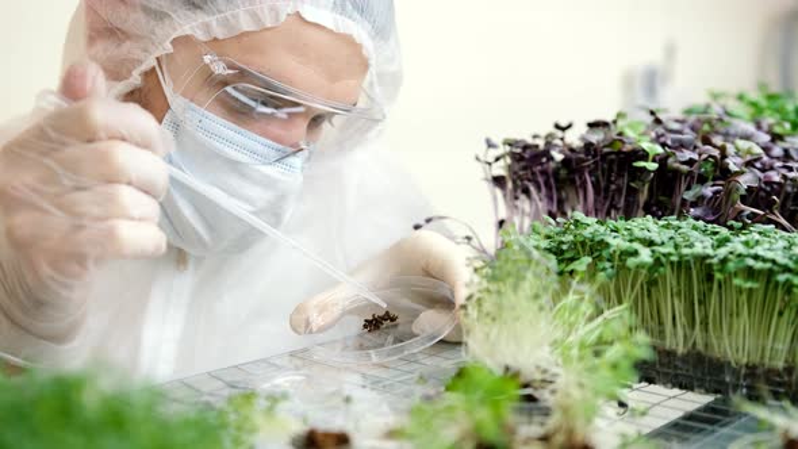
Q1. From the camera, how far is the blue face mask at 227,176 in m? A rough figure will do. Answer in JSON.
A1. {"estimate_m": 0.69}

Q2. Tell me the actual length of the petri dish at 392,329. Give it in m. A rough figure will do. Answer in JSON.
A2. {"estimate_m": 0.10}

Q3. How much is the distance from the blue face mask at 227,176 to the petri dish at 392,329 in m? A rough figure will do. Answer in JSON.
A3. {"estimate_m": 0.15}

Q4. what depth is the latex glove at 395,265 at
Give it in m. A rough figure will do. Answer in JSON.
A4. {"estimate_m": 0.73}

